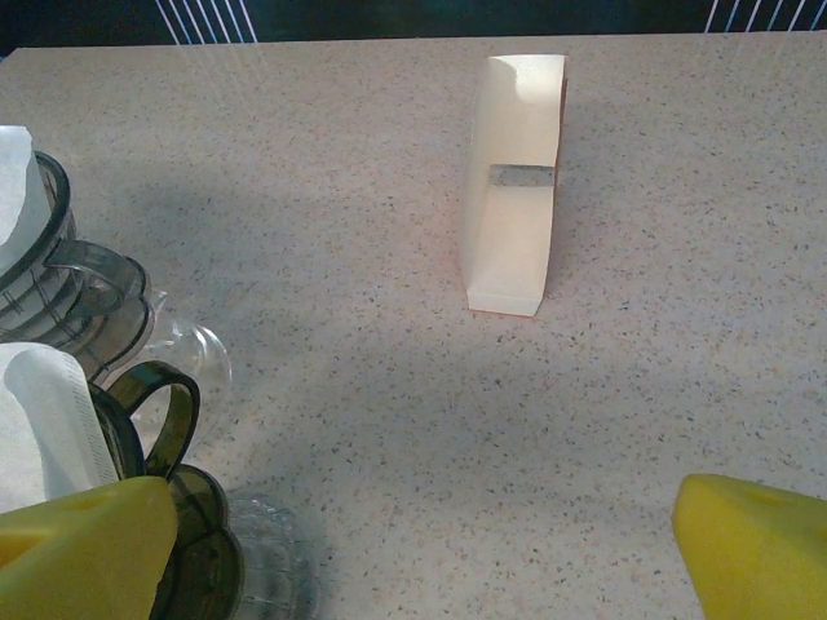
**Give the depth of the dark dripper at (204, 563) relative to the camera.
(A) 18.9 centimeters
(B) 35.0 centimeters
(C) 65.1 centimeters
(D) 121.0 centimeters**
(A)

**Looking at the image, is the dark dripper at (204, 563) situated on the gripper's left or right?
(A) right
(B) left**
(B)

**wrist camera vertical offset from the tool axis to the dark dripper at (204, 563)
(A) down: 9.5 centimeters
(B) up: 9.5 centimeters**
(A)

